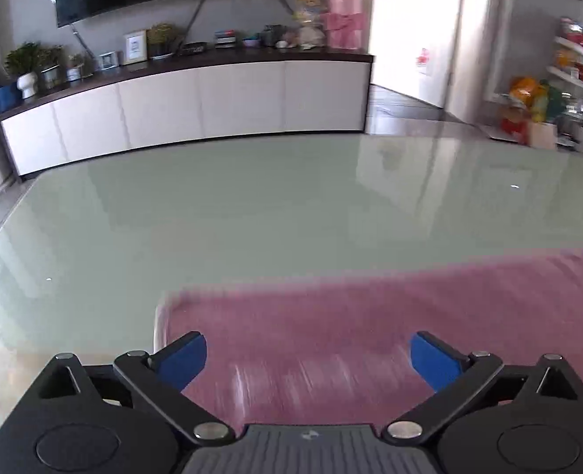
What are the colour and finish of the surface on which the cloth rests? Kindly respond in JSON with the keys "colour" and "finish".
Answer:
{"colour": "pale green", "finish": "glossy"}
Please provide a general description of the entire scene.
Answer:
A dusky pink cloth lies on a glossy, pale green tabletop, with black gripper parts bearing blue pads visible at the bottom of the view. Behind the table stands a long white cabinet with a dark top that holds potted plants and various small items. Shelves with colourful objects are partly visible at the right.
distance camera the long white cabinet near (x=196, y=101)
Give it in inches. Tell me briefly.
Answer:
The range from the camera to the long white cabinet near (x=196, y=101) is 52.9 in.
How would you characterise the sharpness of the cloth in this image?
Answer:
The cloth appears blurred, with soft, smeared edges.
